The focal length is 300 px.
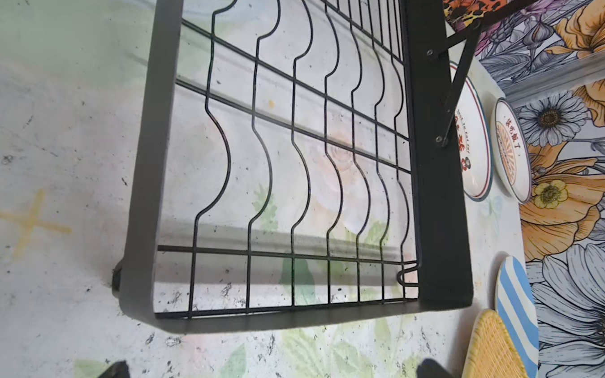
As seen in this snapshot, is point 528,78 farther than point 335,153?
Yes

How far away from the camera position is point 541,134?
2.492 ft

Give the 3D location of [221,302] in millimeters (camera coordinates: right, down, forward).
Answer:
(-53, 69, 188)

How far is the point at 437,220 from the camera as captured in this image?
1.022 ft

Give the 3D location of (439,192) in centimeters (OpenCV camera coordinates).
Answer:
(13.4, 0.4, 31.4)

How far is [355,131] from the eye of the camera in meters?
0.308

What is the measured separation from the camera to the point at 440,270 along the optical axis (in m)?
0.302

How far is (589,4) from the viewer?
594 millimetres

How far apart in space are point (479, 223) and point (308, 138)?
0.393 metres

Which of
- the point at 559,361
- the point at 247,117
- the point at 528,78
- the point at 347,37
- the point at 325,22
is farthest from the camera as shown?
the point at 528,78

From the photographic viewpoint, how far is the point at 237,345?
191mm

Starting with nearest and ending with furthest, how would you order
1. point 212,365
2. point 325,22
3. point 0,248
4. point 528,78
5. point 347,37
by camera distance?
point 0,248 < point 212,365 < point 325,22 < point 347,37 < point 528,78

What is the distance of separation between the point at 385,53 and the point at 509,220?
445 millimetres

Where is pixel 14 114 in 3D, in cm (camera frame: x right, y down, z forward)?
(-13.9, -3.3, 13.6)

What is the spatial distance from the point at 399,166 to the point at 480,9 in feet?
1.410

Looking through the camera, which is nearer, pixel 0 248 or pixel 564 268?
pixel 0 248

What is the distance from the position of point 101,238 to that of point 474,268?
1.619ft

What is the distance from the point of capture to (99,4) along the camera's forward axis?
0.173m

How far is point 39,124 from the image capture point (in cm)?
14.1

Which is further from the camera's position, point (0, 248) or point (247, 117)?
point (247, 117)

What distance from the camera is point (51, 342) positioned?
0.420ft

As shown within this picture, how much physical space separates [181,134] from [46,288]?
106 millimetres

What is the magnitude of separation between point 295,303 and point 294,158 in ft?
0.350
